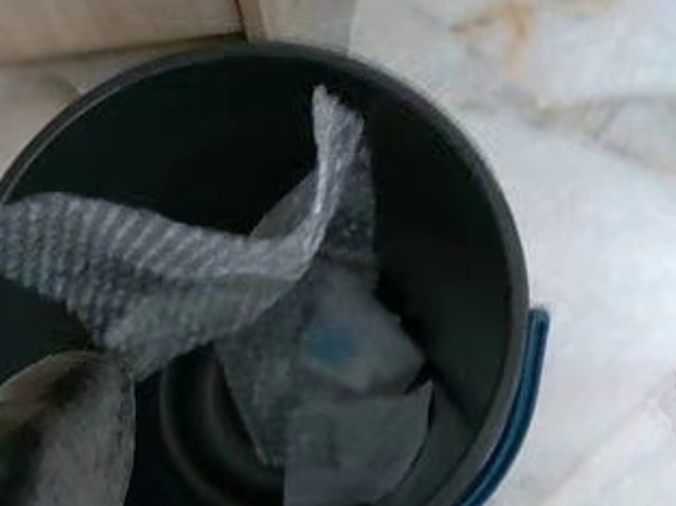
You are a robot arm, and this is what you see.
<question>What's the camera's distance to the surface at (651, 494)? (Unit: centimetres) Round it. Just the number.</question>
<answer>65</answer>
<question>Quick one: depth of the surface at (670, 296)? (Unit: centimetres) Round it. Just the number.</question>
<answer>70</answer>
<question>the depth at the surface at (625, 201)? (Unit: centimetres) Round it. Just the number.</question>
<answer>72</answer>
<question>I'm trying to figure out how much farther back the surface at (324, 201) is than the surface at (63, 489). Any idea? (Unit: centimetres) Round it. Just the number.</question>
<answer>44</answer>
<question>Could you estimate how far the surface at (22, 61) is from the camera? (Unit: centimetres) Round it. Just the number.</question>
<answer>73</answer>
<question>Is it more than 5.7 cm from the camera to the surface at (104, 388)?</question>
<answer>yes</answer>
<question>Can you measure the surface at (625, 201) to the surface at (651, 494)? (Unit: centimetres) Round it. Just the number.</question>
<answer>23</answer>
